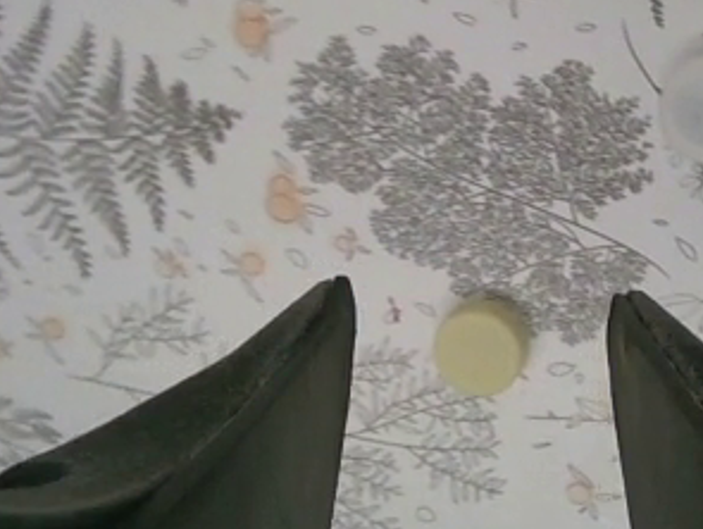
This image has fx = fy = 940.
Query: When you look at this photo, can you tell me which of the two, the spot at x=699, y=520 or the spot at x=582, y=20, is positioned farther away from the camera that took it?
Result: the spot at x=582, y=20
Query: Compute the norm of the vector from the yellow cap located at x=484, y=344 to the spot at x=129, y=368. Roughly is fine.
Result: around 14 cm
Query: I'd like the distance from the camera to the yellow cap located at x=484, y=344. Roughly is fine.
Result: around 30 cm
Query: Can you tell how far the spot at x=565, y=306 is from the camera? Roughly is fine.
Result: around 30 cm
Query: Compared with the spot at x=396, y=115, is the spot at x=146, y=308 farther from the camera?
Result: yes
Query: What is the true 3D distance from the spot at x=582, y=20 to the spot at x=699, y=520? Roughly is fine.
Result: around 22 cm
